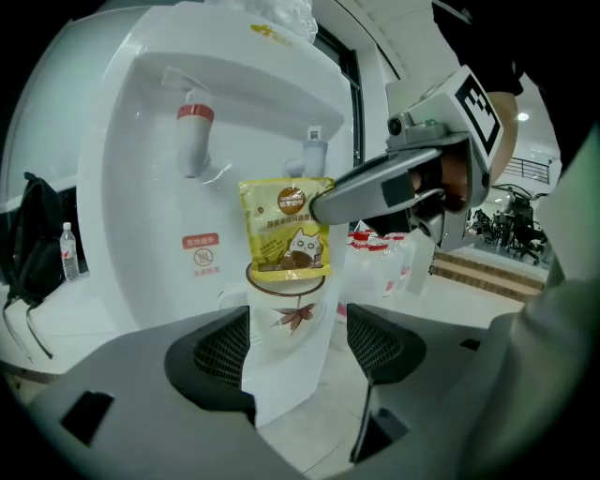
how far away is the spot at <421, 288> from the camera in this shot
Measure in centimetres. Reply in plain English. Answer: Seen from the camera, the spot at <421, 288> lies at a depth of 91.5 cm.
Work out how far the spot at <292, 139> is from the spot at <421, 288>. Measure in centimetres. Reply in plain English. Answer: As the crow flies, the spot at <292, 139> to the spot at <421, 288> is 135.8 cm.
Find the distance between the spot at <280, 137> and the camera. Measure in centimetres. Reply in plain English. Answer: The camera is separated from the spot at <280, 137> by 15.3 cm.
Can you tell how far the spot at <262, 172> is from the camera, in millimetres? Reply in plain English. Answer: The depth of the spot at <262, 172> is 153 mm.
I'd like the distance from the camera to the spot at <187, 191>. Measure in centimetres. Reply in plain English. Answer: The depth of the spot at <187, 191> is 11.1 cm.
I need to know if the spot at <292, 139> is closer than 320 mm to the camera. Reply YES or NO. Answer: YES
